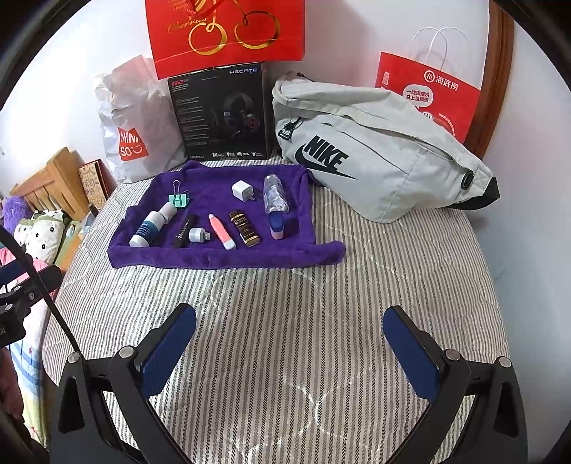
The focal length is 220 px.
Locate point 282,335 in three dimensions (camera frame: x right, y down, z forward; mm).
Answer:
(-10, 114, 254)

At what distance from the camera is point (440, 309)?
0.261 m

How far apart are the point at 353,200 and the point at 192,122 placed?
0.385 meters

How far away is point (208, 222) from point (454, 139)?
16.85 inches

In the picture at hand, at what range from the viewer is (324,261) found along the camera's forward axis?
0.294m

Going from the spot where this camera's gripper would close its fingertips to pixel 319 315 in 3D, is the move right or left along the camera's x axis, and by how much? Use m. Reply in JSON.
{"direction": "right", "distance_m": 0.036}

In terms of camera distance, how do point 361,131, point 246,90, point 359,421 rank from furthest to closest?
point 246,90 → point 361,131 → point 359,421

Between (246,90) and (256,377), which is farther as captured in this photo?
(246,90)

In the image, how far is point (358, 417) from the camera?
0.185 meters

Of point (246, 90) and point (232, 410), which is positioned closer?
point (232, 410)

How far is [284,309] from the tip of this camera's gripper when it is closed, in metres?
0.155

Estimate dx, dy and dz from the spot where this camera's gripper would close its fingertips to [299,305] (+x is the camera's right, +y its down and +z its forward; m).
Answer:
(0.012, 0.046, 0.149)

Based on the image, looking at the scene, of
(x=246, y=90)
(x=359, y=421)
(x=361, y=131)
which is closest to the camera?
(x=359, y=421)

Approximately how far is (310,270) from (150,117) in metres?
0.447

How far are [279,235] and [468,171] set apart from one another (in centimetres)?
32.1

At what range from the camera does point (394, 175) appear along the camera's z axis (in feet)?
0.913

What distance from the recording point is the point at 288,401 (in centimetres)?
20.2

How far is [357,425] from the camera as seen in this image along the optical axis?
178mm

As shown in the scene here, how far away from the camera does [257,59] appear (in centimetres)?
29.4

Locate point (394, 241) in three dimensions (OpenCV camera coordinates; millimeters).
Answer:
(175, -3, 342)

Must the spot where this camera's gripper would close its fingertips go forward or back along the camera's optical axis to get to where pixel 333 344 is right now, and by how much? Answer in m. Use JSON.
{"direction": "forward", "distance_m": 0.116}

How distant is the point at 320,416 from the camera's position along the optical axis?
0.622ft

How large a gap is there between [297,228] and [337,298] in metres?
0.130

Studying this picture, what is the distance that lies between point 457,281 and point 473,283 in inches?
1.77

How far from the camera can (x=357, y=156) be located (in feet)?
1.021

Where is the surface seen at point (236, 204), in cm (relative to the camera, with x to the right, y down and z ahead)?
(-9.7, -6.9, 38.8)

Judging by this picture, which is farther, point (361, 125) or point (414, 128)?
point (361, 125)
